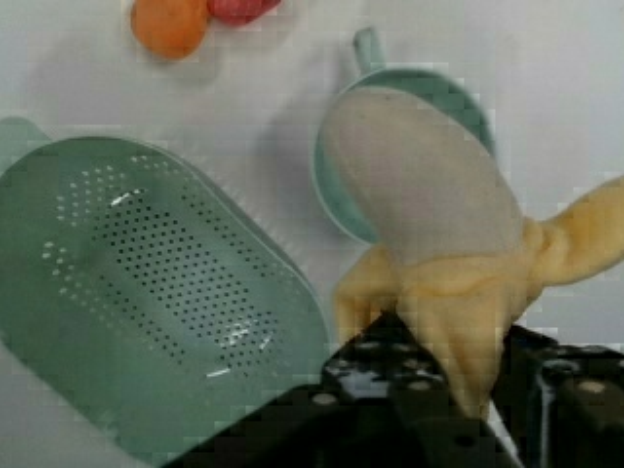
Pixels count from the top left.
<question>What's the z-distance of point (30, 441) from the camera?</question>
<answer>18.6 in.</answer>
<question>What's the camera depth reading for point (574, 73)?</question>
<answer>19.2 in.</answer>
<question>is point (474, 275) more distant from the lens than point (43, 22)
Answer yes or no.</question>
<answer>No.</answer>
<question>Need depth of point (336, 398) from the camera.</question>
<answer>4.3 in.</answer>
